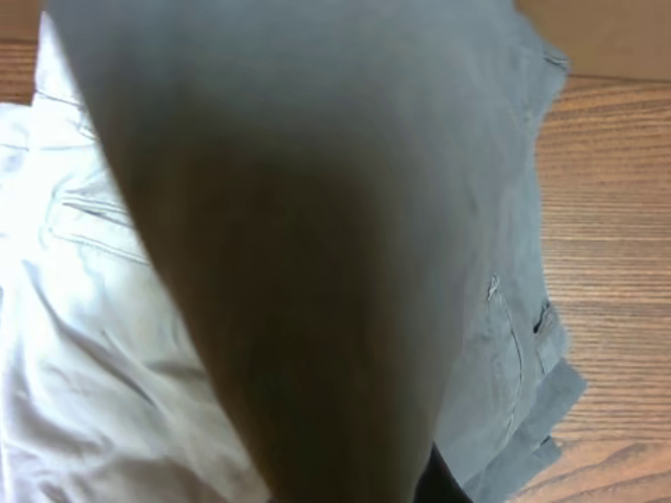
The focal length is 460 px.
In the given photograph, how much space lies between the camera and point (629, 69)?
29.1 centimetres

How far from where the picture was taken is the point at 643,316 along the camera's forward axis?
0.296m

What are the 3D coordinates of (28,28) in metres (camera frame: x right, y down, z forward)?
(-0.205, -0.149, 0.321)

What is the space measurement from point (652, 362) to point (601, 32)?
8.60 inches

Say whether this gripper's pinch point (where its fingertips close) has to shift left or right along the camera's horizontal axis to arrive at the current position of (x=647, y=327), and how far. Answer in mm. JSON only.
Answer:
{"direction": "right", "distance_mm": 209}

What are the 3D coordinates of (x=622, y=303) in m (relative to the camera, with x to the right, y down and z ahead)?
(0.199, 0.036, 0.297)

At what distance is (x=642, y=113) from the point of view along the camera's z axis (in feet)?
1.044

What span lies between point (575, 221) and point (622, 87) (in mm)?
106

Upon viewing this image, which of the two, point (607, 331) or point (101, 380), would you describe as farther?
point (607, 331)

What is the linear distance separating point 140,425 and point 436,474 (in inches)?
9.03

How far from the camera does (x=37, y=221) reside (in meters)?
0.262

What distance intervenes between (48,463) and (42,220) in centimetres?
12.9

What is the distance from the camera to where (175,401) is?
245 mm

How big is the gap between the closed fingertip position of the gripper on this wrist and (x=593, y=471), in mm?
270

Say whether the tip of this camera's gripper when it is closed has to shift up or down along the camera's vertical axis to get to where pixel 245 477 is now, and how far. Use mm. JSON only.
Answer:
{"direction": "down", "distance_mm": 82}

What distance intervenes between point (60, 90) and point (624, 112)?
1.213 ft

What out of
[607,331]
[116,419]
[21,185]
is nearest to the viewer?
[116,419]

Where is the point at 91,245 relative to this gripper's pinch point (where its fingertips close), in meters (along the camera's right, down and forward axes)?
(-0.139, -0.037, 0.162)

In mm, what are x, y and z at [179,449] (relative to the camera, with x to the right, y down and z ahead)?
(-81, 104, 245)

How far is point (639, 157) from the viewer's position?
0.313 meters

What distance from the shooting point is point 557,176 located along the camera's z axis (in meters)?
0.312

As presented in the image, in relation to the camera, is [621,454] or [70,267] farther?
[621,454]

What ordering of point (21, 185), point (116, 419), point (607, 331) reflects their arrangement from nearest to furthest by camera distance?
point (116, 419), point (21, 185), point (607, 331)

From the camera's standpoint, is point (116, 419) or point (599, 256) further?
point (599, 256)

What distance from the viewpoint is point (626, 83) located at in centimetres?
30.5

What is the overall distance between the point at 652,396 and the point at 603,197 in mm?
140

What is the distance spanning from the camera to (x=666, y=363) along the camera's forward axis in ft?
0.953
